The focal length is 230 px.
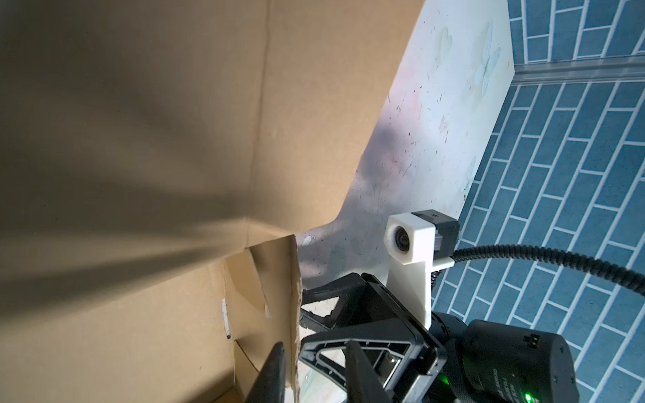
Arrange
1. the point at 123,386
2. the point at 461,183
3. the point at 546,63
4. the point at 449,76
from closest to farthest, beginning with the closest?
the point at 123,386 < the point at 449,76 < the point at 461,183 < the point at 546,63

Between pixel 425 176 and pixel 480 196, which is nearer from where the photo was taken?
pixel 425 176

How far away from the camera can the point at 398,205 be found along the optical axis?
0.35 meters

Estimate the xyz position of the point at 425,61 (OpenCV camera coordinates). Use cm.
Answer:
(12.1, -15.4, 29.0)

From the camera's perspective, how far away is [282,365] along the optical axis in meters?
0.08

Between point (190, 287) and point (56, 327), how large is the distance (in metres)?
0.06

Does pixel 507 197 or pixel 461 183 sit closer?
pixel 461 183

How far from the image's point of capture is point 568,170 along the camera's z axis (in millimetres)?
560

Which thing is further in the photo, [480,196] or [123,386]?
[480,196]

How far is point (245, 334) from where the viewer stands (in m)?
0.17

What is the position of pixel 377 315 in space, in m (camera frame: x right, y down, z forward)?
(0.047, 0.093, 0.194)

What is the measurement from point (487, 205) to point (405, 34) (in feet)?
2.34

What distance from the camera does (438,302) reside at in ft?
2.26

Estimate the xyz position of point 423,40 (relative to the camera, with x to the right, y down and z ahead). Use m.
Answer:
(0.112, -0.168, 0.275)

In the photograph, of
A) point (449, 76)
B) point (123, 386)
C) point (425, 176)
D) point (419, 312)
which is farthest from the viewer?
point (425, 176)

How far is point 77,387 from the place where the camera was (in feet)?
0.38

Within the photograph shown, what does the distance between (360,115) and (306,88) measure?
0.084 feet

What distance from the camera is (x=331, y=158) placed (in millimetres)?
97

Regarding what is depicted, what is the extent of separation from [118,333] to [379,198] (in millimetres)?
272

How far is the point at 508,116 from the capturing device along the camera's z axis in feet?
2.13

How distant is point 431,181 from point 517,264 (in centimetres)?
39.7

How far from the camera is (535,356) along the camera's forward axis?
0.552 feet

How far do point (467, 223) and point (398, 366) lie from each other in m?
0.63
